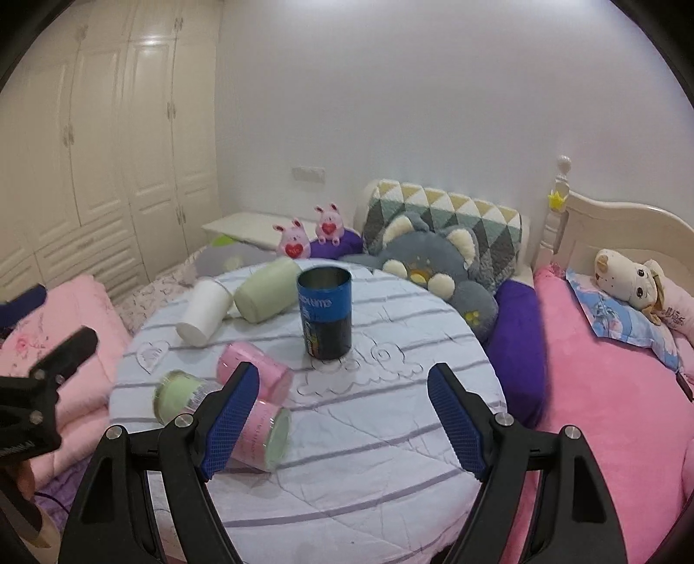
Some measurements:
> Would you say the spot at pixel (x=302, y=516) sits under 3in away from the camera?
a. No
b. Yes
a
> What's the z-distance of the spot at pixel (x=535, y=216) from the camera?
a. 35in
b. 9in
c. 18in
a
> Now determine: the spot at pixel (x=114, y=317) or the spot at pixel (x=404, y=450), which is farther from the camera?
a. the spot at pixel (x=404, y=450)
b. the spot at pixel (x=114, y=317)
b
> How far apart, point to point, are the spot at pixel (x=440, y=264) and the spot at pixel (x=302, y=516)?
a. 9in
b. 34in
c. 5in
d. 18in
b
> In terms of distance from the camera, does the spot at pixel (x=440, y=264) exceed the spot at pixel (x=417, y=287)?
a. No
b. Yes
b
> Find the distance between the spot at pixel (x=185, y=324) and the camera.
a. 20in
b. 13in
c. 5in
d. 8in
b
